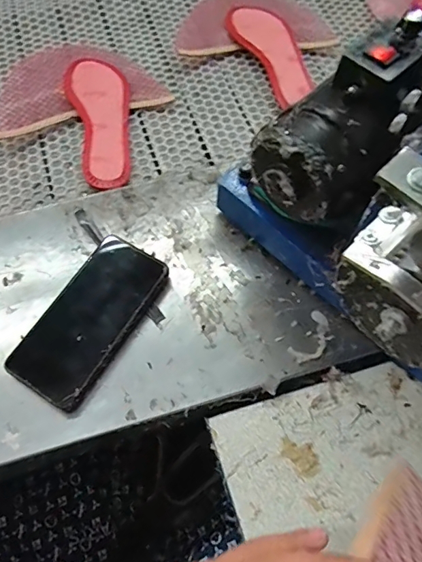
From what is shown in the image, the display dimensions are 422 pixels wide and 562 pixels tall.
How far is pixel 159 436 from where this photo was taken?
1.033 metres

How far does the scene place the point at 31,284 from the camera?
44.0 centimetres

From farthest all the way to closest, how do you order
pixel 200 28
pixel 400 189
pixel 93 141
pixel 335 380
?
pixel 200 28
pixel 93 141
pixel 335 380
pixel 400 189

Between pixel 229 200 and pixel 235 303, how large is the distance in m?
0.110

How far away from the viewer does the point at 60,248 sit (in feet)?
1.489

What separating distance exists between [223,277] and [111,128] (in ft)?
0.820

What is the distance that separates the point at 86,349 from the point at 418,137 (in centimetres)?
30.7

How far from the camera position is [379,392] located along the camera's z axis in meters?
0.403

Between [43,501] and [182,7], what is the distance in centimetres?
70.6

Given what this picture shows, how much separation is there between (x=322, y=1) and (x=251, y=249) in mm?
481

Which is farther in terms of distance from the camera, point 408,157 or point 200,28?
point 200,28

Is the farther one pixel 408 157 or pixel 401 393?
pixel 401 393

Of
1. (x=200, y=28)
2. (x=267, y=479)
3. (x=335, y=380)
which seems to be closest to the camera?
(x=267, y=479)

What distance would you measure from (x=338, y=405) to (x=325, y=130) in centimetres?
23.4

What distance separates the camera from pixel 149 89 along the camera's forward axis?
595mm

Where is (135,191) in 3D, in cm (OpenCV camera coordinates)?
(-8.3, -9.9, 48.0)

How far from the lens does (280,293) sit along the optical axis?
1.441ft

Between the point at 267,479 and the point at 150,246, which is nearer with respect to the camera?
the point at 267,479

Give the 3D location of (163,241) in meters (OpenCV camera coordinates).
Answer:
(-0.052, -0.042, 0.464)

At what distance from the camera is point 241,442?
1.249 feet

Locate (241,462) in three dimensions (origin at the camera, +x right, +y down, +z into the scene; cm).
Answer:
(2.5, 15.5, 37.4)

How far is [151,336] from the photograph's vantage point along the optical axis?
416 millimetres

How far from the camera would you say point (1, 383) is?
394mm
